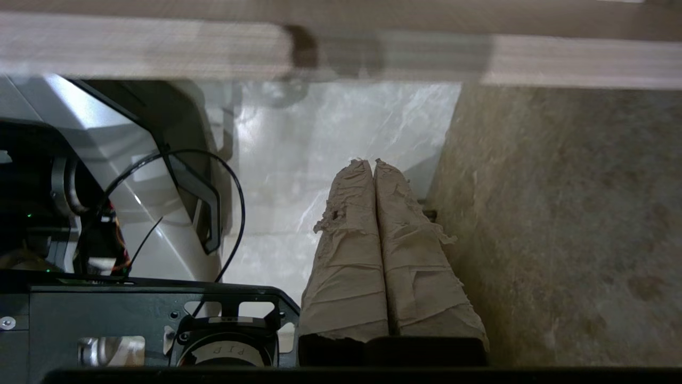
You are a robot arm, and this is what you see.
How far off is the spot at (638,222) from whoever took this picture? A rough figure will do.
32cm.
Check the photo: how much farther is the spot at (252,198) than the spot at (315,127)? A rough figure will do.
12cm.
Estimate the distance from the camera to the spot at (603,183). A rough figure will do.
36cm.
